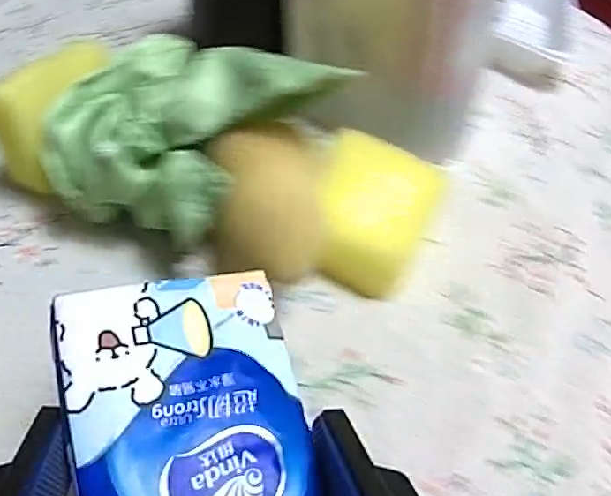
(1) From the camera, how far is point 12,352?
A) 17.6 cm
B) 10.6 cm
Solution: A
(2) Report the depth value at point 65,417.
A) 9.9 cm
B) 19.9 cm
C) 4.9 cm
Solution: A
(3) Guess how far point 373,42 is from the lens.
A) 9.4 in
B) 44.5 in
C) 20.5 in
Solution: A
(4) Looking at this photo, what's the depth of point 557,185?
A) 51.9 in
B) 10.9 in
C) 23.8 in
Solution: B
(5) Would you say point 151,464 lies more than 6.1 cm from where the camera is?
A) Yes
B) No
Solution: A
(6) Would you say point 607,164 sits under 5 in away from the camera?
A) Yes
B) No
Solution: B
